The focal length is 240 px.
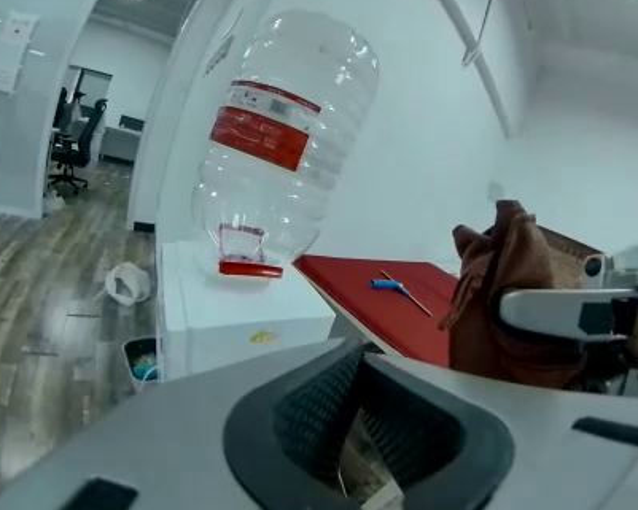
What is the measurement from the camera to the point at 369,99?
343mm

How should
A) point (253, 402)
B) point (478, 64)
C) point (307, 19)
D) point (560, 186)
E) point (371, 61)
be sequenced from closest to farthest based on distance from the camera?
point (253, 402) < point (307, 19) < point (371, 61) < point (478, 64) < point (560, 186)

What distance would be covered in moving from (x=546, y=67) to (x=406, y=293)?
112.08 inches

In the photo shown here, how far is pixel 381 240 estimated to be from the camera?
4.015ft

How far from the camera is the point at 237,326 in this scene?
13.61 inches

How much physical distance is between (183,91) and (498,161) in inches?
115.09

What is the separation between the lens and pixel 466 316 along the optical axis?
0.137 m

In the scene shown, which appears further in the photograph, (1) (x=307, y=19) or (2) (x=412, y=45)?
(2) (x=412, y=45)

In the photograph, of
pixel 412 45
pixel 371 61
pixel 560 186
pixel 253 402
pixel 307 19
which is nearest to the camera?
pixel 253 402

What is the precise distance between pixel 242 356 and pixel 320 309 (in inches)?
6.60

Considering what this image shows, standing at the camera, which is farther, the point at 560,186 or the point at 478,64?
the point at 560,186

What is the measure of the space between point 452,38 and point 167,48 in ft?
7.652

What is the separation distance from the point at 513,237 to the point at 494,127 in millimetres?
2101

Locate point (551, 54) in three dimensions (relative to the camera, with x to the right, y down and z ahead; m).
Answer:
(2.171, -1.957, 1.189)

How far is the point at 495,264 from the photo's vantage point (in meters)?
0.125

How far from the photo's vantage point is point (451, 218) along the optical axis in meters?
1.588

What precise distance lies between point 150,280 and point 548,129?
3.596 m

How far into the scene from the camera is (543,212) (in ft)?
5.255

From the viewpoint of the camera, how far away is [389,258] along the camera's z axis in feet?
4.369

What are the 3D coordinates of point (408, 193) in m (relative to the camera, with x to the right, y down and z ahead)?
(0.471, -0.333, 1.190)

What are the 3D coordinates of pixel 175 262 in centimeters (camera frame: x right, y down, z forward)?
(-27.1, 1.7, 43.3)

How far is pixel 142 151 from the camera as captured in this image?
187.5 cm

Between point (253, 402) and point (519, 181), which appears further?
point (519, 181)
